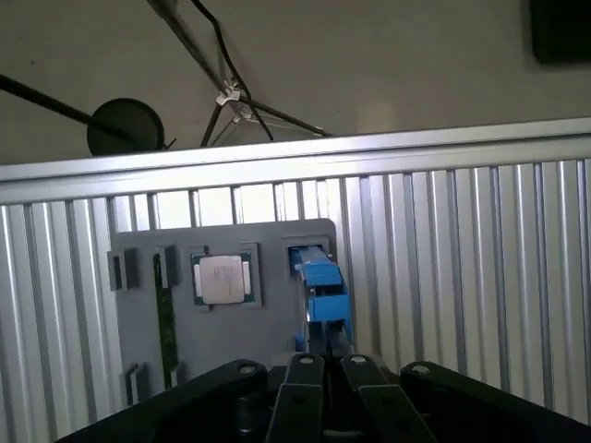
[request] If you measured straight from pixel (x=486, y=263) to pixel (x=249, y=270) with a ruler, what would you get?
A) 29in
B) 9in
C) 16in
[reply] B
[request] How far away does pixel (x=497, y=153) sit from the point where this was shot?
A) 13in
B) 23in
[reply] A
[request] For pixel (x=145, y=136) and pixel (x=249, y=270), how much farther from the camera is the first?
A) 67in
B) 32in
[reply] B
